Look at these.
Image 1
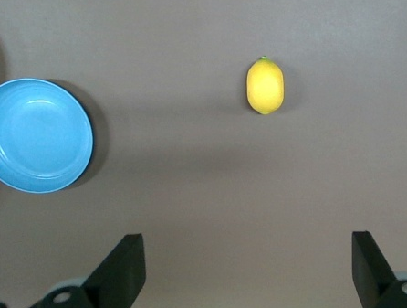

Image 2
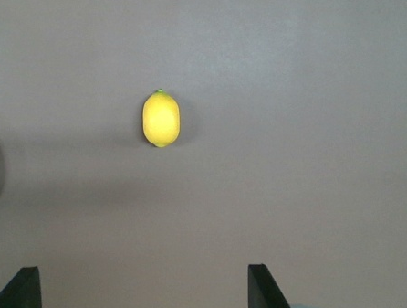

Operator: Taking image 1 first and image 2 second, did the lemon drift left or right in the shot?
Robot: Left
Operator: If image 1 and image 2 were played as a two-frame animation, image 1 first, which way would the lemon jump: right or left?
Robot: Left
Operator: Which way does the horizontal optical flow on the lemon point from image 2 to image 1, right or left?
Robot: Right
